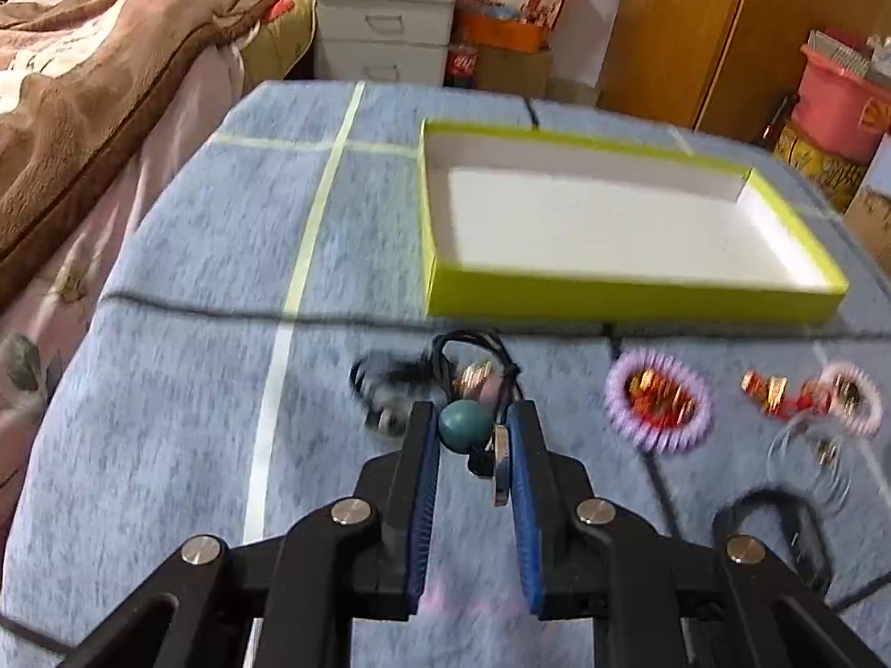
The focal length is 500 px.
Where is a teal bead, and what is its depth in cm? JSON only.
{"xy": [466, 423], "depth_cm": 11.6}
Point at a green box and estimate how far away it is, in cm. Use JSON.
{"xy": [622, 179], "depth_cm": 35.3}
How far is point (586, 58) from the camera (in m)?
1.72
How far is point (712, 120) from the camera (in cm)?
106.0
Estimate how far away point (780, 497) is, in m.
0.17
